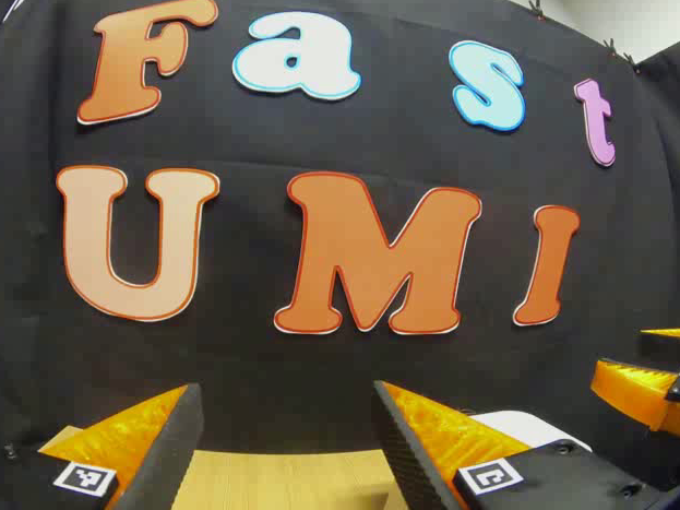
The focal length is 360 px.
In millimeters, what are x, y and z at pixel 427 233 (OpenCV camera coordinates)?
(146, -39, 562)

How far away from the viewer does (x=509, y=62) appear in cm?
59.0

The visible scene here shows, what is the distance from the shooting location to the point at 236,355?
20.36 inches

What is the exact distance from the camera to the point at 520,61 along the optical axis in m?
0.60

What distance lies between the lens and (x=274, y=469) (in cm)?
52.3

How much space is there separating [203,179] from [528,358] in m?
0.74

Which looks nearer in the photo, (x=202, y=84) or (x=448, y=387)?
(x=202, y=84)

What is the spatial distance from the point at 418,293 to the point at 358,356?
0.506 feet

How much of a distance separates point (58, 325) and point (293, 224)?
471 mm

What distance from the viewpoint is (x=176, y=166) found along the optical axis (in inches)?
19.03

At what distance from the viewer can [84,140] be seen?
44.6 centimetres

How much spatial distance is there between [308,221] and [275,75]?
291 millimetres

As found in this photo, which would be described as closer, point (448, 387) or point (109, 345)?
point (109, 345)

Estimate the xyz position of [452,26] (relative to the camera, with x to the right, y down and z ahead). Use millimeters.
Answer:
(269, -539, 562)

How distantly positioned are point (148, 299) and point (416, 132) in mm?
549

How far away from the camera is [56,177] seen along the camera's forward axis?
1.460 ft

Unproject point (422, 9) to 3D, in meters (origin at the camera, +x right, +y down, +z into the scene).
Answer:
(0.208, -0.581, 0.548)

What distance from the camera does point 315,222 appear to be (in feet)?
1.72

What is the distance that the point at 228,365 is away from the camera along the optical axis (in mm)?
516

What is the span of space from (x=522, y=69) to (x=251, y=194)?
678 millimetres
